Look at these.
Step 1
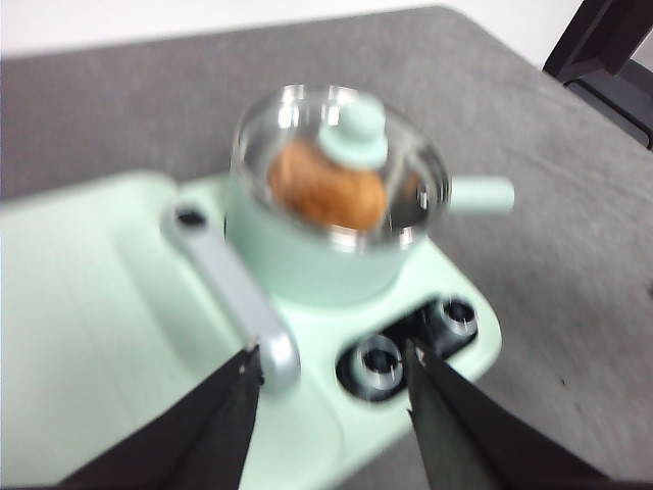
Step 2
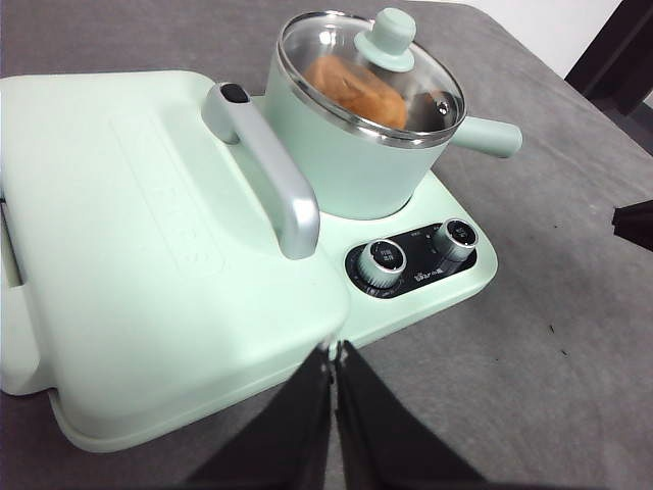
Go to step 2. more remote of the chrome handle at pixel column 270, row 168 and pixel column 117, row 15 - Pixel column 117, row 15
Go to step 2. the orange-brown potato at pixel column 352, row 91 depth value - 0.361 m
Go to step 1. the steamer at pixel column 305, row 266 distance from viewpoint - 0.306 m
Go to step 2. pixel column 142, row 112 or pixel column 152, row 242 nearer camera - Pixel column 152, row 242
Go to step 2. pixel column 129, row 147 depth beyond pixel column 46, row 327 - 0.083 m
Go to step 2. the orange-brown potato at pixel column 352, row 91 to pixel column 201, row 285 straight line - 0.195 m
